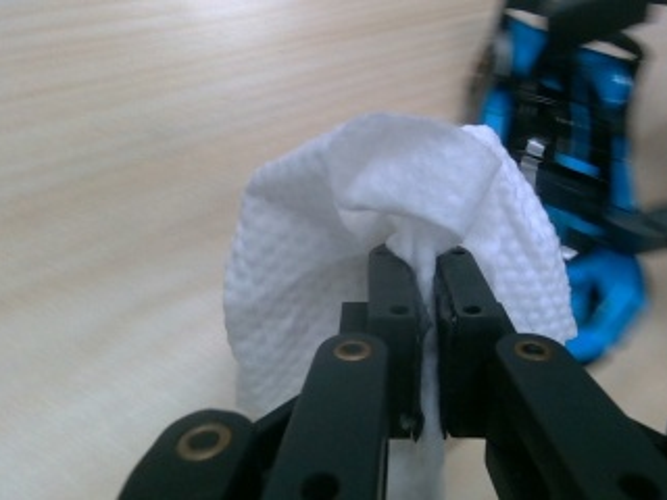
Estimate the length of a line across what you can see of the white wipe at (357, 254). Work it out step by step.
True size ≈ 6.8 cm
Endpoints: (226, 288), (539, 209)
Size in the image = √((539 - 226)² + (288 - 209)²) = 323 px
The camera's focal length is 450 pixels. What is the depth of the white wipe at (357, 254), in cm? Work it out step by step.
Depth = focal length × true size / size in the image = 450 × 6.8 / 323 = 9.5 cm
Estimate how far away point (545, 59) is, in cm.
17.8
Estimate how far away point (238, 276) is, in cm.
9.3
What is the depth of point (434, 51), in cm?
20.7
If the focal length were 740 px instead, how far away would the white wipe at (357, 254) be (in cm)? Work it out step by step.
Depth = focal length × true size / size in the image = 740 × 6.8 / 323 = 15.6 cm
